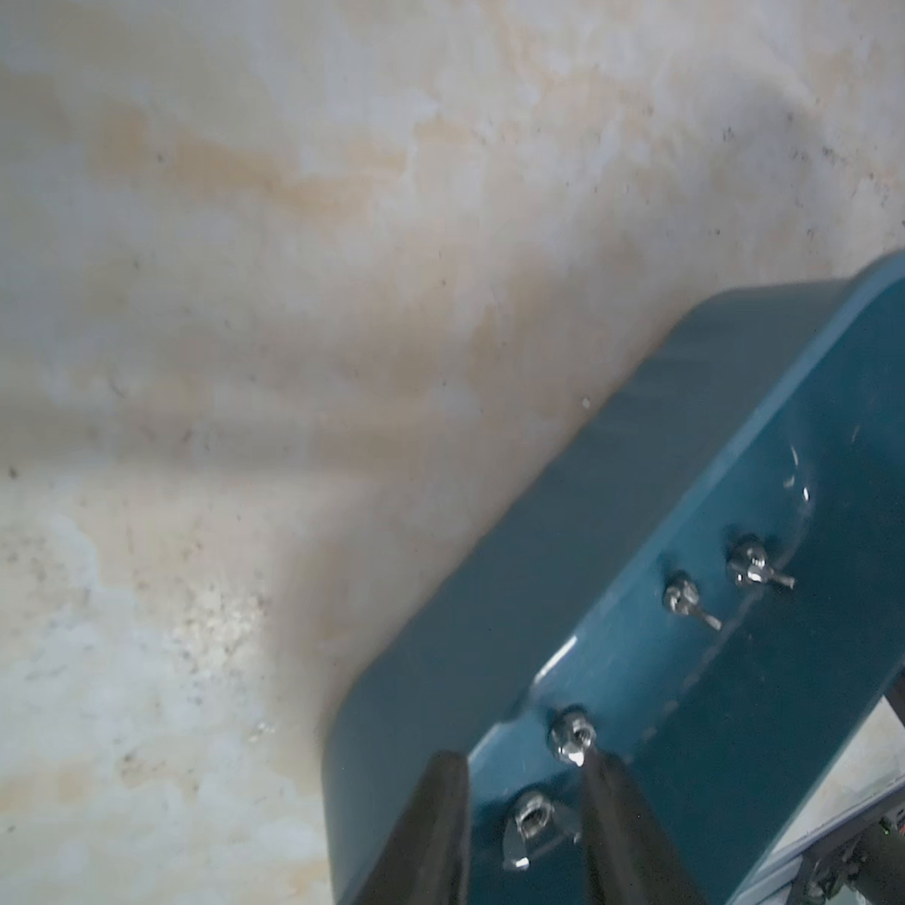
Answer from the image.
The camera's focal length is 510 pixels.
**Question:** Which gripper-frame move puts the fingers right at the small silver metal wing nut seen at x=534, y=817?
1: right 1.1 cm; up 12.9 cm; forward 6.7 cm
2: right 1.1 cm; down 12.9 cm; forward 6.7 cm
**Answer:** 2

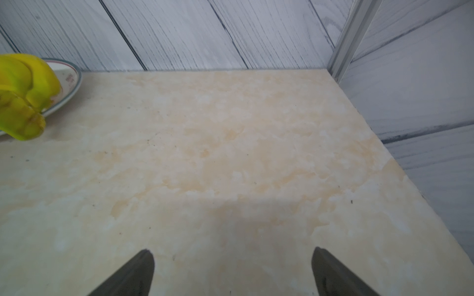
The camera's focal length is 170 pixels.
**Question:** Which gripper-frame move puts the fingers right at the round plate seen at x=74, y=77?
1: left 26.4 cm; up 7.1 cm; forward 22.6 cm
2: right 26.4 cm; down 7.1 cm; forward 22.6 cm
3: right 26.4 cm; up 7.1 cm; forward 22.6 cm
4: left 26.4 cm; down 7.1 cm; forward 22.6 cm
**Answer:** 1

